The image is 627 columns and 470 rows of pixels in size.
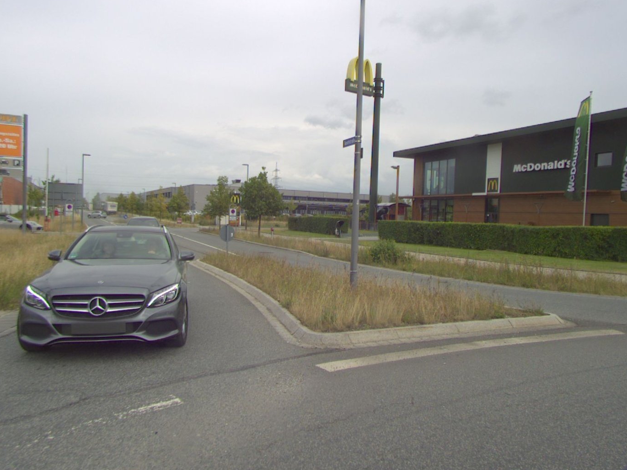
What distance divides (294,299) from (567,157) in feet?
121

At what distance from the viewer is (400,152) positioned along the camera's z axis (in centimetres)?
5421

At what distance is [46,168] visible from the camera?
33311mm

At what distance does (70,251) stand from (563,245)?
72.5ft

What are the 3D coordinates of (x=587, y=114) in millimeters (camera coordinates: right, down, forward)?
(18391, -7821, 31680)

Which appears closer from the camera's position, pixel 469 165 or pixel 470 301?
pixel 470 301

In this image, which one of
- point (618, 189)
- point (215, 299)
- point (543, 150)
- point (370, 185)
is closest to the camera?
point (215, 299)

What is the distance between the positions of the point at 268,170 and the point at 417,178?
2602cm

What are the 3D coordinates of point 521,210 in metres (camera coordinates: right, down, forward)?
(18.35, -2.13, 41.42)

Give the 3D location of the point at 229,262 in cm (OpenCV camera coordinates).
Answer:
(-259, 80, 1376)

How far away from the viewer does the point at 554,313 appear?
7.67 metres

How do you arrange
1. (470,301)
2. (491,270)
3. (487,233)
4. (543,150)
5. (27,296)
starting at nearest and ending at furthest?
(27,296), (470,301), (491,270), (487,233), (543,150)

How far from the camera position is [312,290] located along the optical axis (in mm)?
8935

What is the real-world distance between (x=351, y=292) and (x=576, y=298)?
5.78 meters

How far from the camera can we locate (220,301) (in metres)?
8.57

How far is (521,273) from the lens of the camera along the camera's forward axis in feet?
48.8

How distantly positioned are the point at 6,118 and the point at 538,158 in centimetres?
4001

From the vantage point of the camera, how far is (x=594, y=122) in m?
34.8

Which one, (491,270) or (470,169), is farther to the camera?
(470,169)

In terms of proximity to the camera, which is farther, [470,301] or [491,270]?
[491,270]

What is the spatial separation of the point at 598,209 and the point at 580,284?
26246 mm

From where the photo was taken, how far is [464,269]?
1660 cm

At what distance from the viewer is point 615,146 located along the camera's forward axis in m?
34.3
